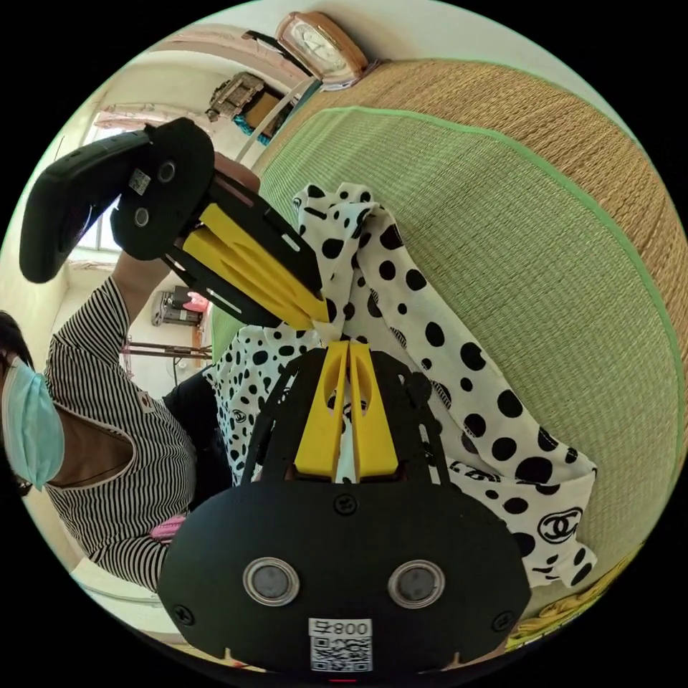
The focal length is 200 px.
How far is it from the surface at (229, 496) over to the surface at (376, 361)? Give it in metres. Use a full sentence.
=> The 3D distance between the surface at (229, 496) and the surface at (376, 361) comes to 0.085 meters.
What's the range from the camera to the surface at (178, 309)? Give it in metres. Use a full sentence.
=> The camera sees the surface at (178, 309) at a depth of 2.837 meters.
what is distance between the surface at (178, 309) and the surface at (458, 420)
Give it in metres. Use a full sentence.
=> distance from the surface at (178, 309) to the surface at (458, 420) is roughly 4.128 meters
Could you figure out which of the surface at (458, 420) and the surface at (364, 304) is farther away? Use a full sentence.
=> Of the surface at (458, 420) and the surface at (364, 304), the one farther from the camera is the surface at (364, 304).
